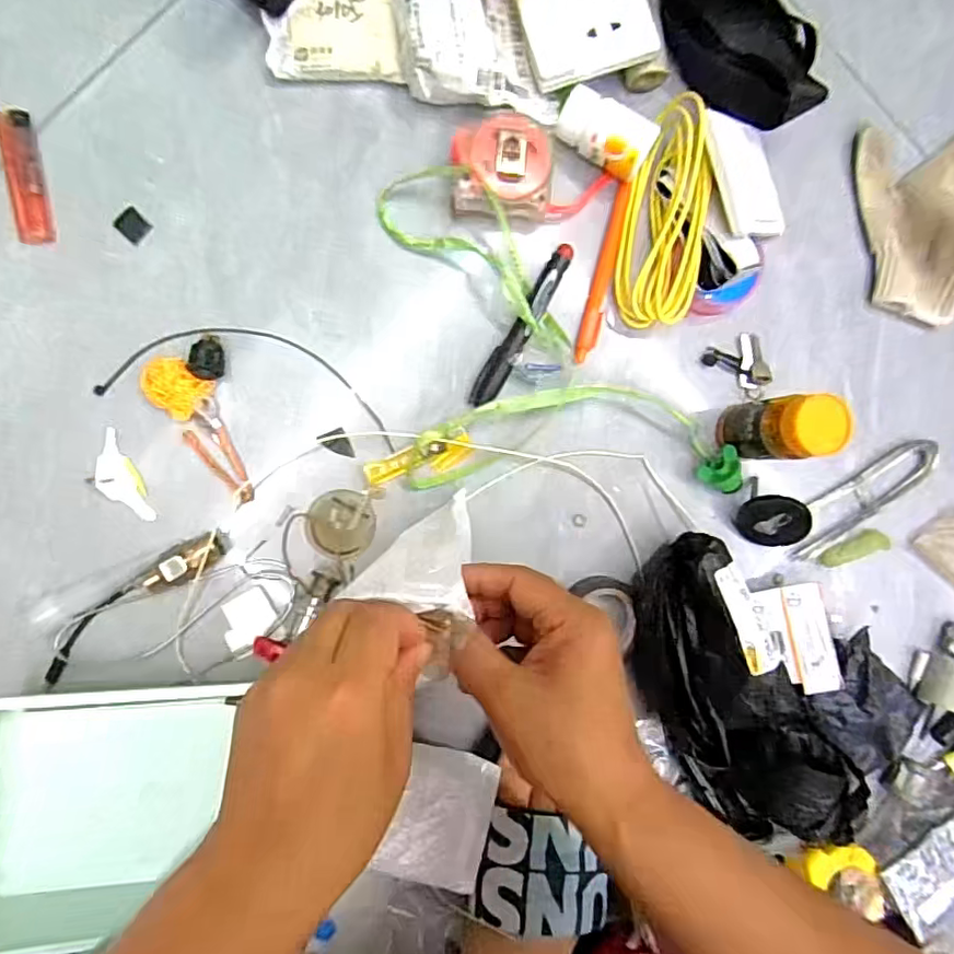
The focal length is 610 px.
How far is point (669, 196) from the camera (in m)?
0.404
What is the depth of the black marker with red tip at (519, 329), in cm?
43.6
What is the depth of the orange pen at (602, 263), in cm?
44.7
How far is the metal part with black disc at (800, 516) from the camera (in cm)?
47.2
